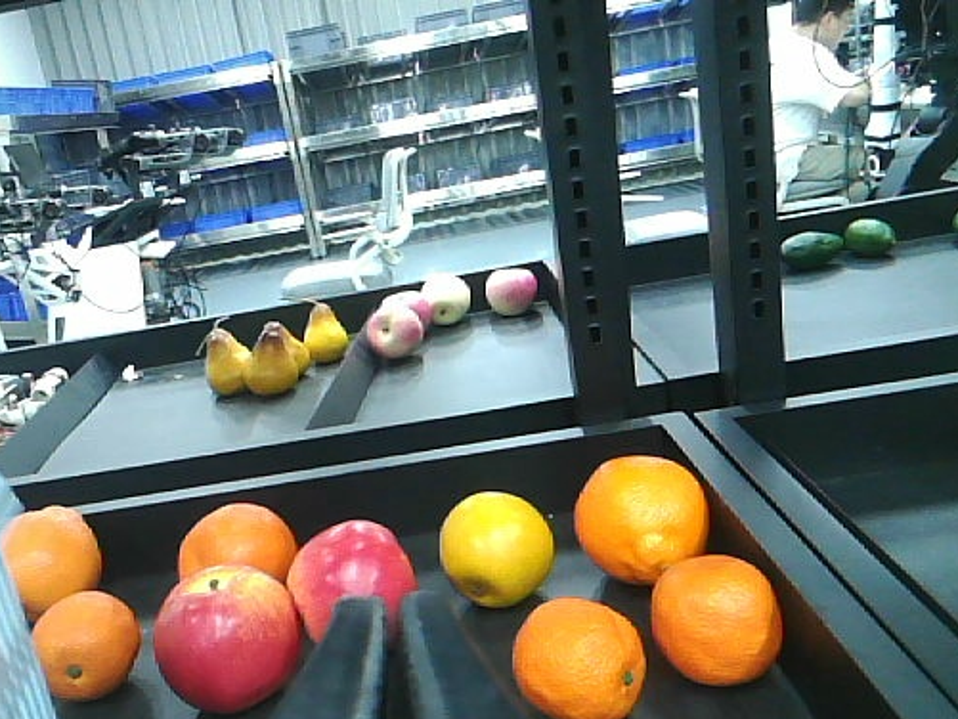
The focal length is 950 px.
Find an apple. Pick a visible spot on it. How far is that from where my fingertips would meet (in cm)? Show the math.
Where the fingertips would meet: pixel (401, 670), depth: about 12.0 cm
Apple: pixel (228, 635), depth: about 59.1 cm
Forward = object depth - fingertip depth = 59.1 - 12.0 = 47.1 cm
Right of the fingertips: about -10.6 cm
Down from the fingertips: about 9.6 cm
Distance = sqrt(forward^2 + right^2 + down^2) = sqrt(47.1^2 + (-10.6)^2 + 9.6^2) = 49.2 cm
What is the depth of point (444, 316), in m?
1.54
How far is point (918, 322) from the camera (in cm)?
118.2
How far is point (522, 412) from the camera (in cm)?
97.5
